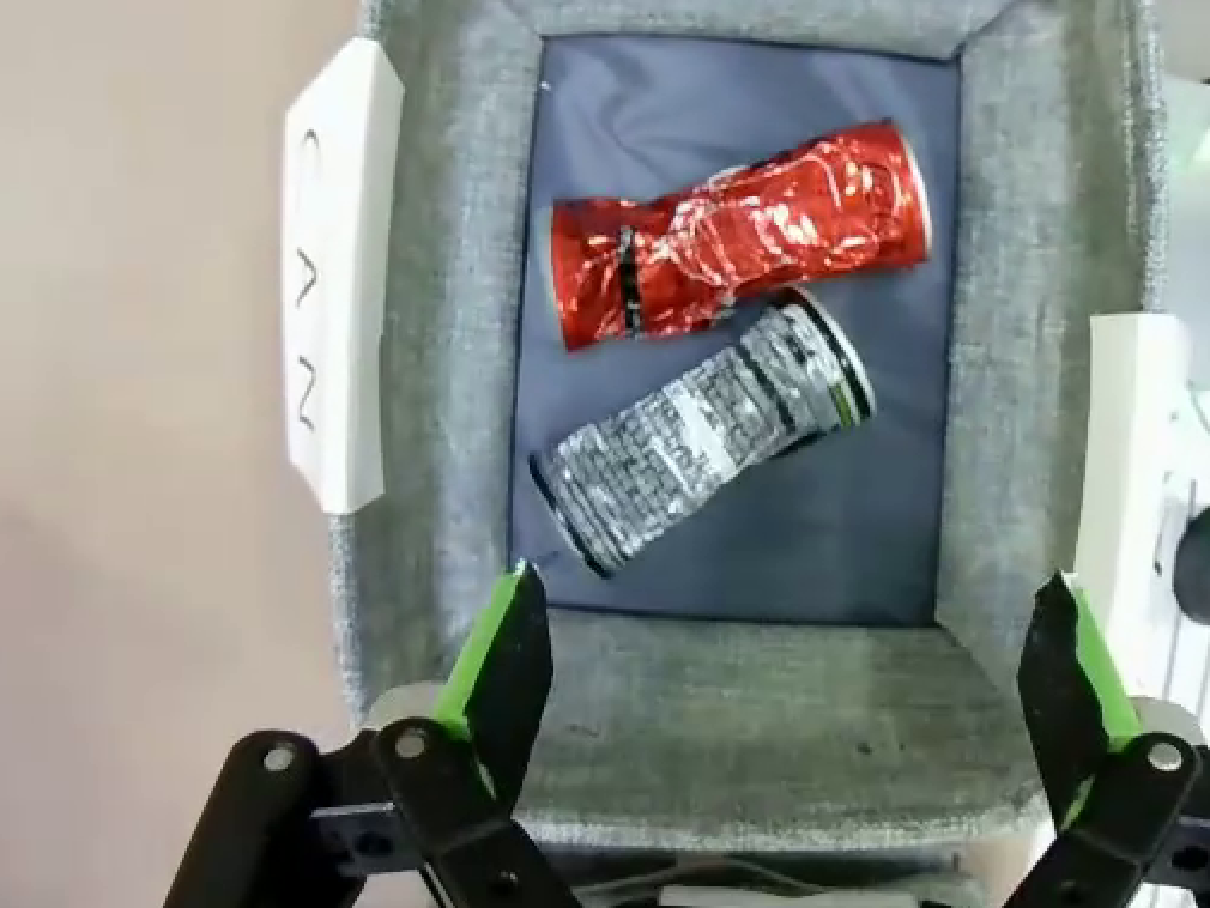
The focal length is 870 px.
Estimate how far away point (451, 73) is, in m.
0.273
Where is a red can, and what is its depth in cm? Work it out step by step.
Location: (739, 235)
Edge pixels: (556, 286), (924, 187)
Size in pixels = √((924 − 556)² + (286 − 187)²) = 381 px
Real size ≈ 12.3 cm
Depth = focal length × real size ÷ size in pixels = 870 × 12.3 ÷ 381 = 28.1 cm
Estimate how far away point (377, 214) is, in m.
0.227
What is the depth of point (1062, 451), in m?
0.278
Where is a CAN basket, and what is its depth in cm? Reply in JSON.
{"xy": [437, 283], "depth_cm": 28.3}
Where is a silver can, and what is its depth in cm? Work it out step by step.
Location: (703, 432)
Edge pixels: (556, 521), (848, 343)
Size in pixels = √((848 − 556)² + (521 − 343)²) = 342 px
Real size ≈ 10.8 cm
Depth = focal length × real size ÷ size in pixels = 870 × 10.8 ÷ 342 = 27.5 cm
